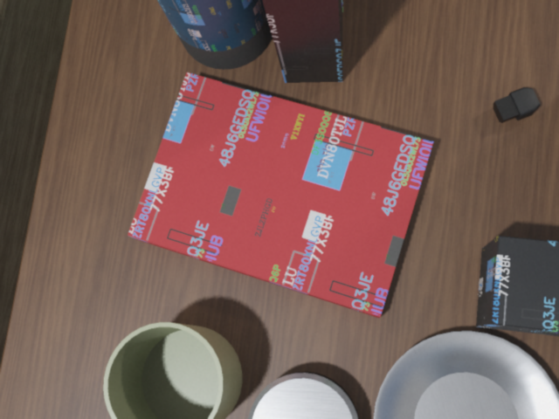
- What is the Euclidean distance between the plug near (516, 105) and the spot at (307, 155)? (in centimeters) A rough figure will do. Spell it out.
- seventeen centimetres
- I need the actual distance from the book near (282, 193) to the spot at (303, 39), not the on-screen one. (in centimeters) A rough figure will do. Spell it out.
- twelve centimetres
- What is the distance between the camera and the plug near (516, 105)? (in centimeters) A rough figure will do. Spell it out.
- fifty-eight centimetres
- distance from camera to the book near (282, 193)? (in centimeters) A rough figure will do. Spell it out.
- fifty-eight centimetres
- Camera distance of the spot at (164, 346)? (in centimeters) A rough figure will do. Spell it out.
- fifty-eight centimetres
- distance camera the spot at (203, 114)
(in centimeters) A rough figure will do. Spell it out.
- sixty centimetres
